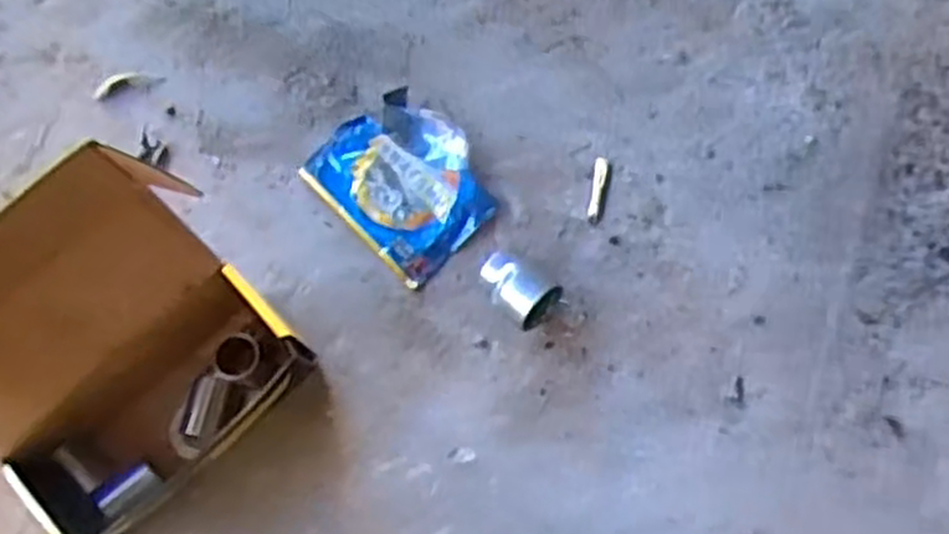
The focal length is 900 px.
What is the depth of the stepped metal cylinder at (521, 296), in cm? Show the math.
Endpoints: (486, 259), (548, 312)
Actual size ~ 5.4 cm
Size in the image = sqrt((548 - 486)**2 + (312 - 259)**2) = 82 px
Depth = focal length * actual size / size in the image = 900 * 5.4 / 82 = 59.3 cm
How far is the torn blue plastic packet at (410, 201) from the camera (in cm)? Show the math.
Endpoints: (346, 120), (465, 243)
Actual size ~ 11.9 cm
Size in the image = sqrt((465 - 346)**2 + (243 - 120)**2) = 171 px
Depth = focal length * actual size / size in the image = 900 * 11.9 / 171 = 62.6 cm
